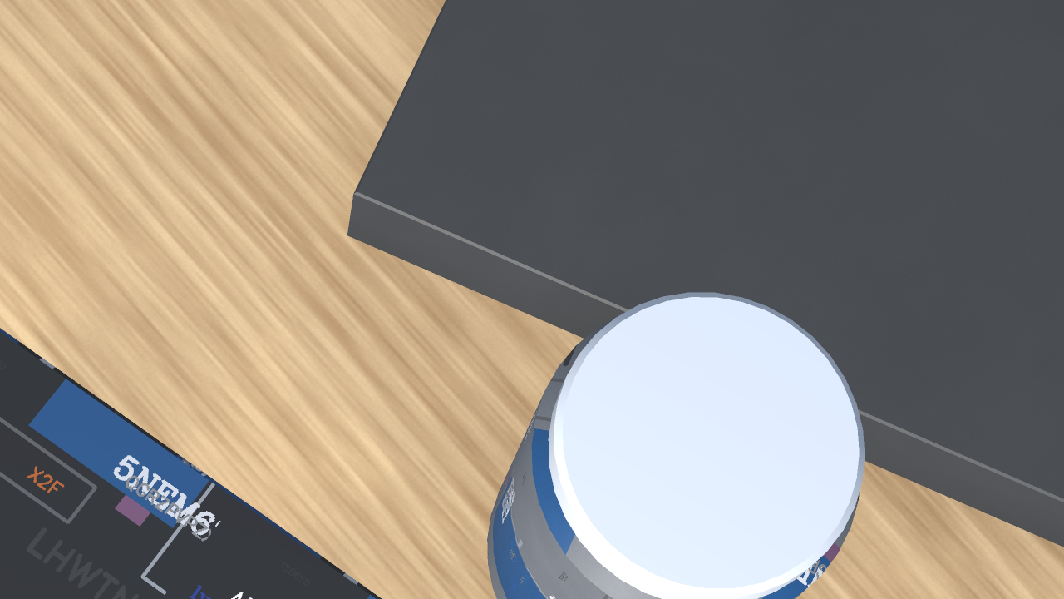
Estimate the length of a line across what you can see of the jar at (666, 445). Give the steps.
Actual span ~ 9.4 cm
Opposite edges: (519, 445), (864, 445)
Span in pixels = 864 - 519 = 345 px
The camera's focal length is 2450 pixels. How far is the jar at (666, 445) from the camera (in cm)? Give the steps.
Distance = focal length * actual span / span in pixels = 2450 * 9.4 / 345 = 66.8 cm
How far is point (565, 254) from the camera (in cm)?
75.3
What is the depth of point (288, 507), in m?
0.76
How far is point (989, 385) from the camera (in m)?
0.76
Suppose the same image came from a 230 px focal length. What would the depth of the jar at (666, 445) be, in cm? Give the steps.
Distance = focal length * actual span / span in pixels = 230 * 9.4 / 345 = 6.3 cm
